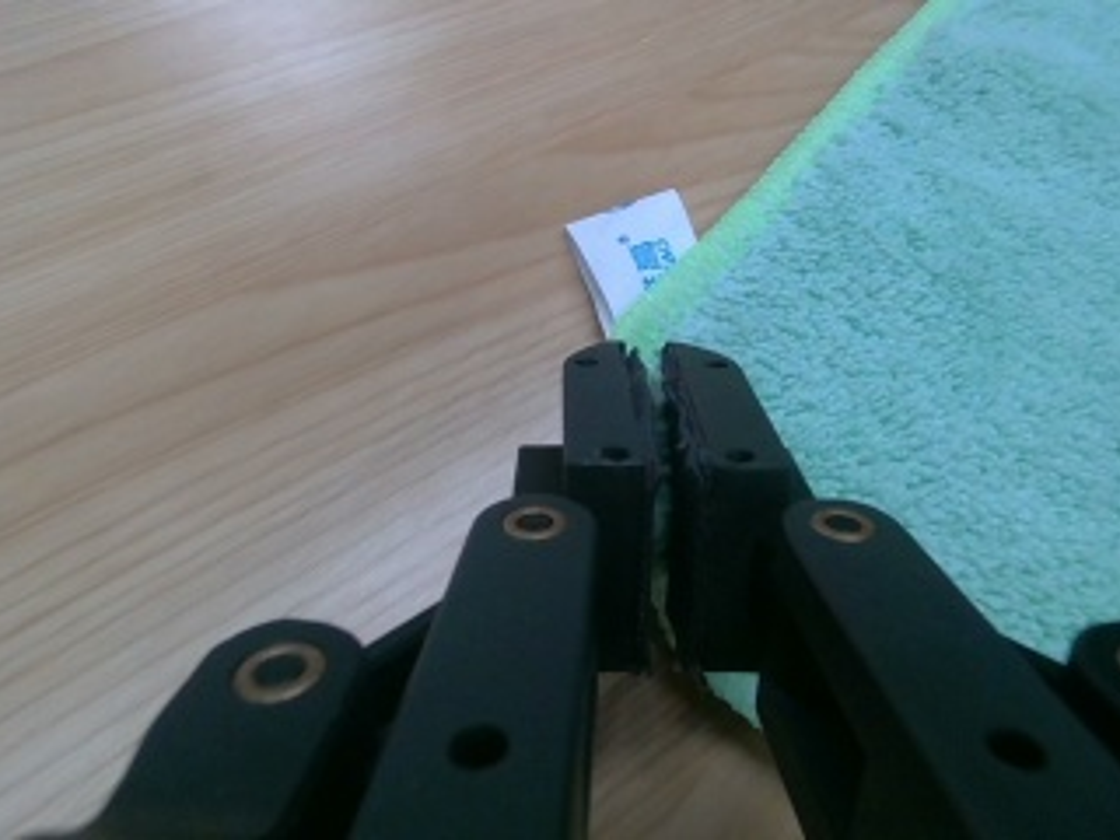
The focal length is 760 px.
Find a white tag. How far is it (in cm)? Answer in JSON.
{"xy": [635, 239], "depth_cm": 13.2}
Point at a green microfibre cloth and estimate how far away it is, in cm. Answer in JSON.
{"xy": [1009, 288], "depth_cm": 12.6}
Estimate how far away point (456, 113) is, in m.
0.14
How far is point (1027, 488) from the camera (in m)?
0.10
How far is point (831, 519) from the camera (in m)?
0.07
